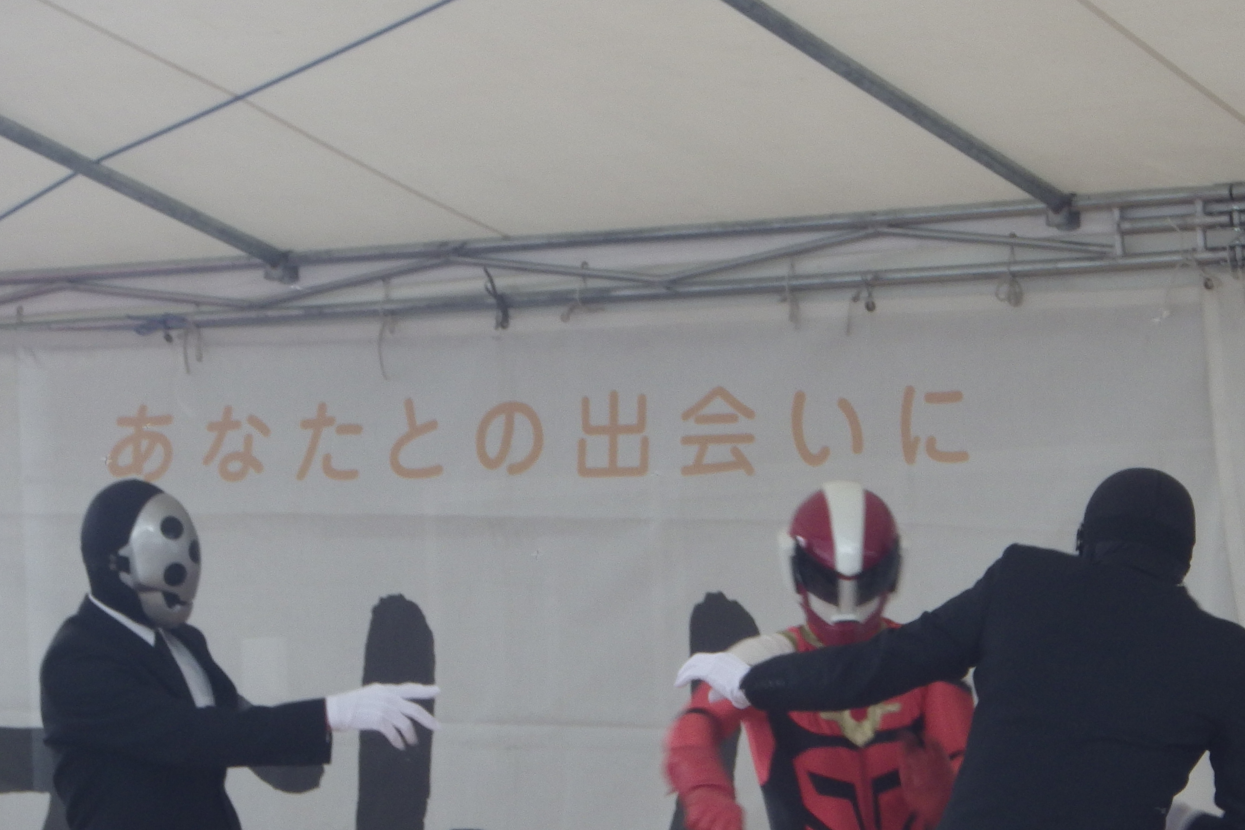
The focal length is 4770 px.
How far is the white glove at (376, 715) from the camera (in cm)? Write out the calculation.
Opposite edges: (327, 720), (437, 721)
Physical size ≈ 19.7 cm
Size in the image = √((437 - 327)² + (721 - 720)²) = 110 px
Distance = focal length × physical size / size in the image = 4770 × 19.7 / 110 = 854.3 cm
